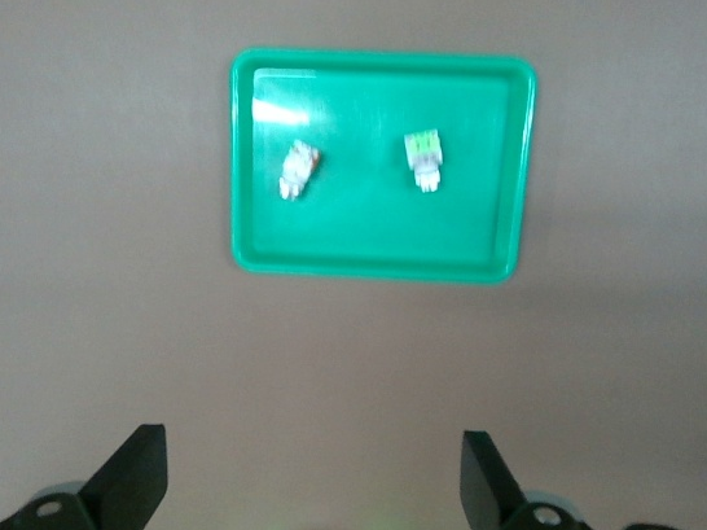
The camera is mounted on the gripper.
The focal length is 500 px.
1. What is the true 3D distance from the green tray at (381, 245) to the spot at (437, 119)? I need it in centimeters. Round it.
16 centimeters
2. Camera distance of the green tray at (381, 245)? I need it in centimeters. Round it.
62 centimeters
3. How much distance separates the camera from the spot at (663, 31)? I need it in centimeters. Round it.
56 centimeters
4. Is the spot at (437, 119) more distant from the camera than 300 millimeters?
Yes
